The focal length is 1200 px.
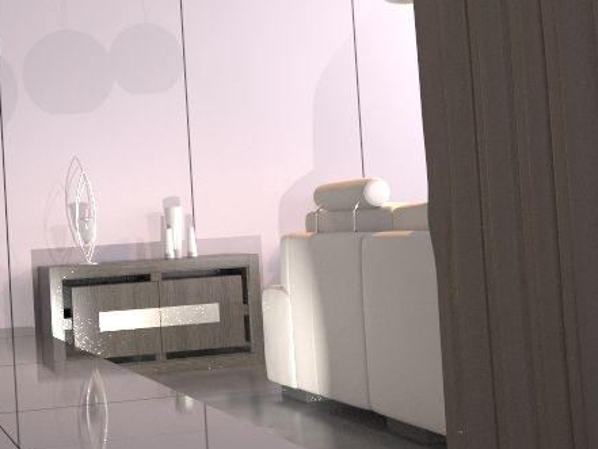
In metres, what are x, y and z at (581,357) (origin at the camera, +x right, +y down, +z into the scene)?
(0.38, 0.18, 1.70)

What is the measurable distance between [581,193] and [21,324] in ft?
15.6

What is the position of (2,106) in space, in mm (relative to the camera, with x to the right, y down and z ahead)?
(-1522, -605, 6036)

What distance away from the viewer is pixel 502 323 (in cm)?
189

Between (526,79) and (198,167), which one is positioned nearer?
(526,79)

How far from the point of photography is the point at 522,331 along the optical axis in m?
1.88

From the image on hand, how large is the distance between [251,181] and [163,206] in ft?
1.69

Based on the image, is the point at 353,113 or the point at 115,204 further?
the point at 353,113

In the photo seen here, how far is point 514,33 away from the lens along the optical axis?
183 centimetres

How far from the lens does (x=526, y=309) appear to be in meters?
1.88

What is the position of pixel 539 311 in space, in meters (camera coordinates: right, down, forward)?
(0.35, 0.12, 1.80)

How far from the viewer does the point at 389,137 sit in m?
6.83

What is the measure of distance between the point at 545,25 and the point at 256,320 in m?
4.46

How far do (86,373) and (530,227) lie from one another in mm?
2076

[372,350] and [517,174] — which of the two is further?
[372,350]

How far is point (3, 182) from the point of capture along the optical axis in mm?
6033

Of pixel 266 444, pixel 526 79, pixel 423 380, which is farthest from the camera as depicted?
pixel 423 380

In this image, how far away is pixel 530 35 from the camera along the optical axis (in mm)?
1785

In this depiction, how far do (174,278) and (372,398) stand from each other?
2.16 meters

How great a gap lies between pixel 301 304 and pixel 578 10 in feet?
9.92

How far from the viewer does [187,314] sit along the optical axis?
5946 millimetres

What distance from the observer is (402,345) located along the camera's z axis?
12.6 feet

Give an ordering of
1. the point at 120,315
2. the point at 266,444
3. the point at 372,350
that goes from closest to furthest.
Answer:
1. the point at 266,444
2. the point at 372,350
3. the point at 120,315
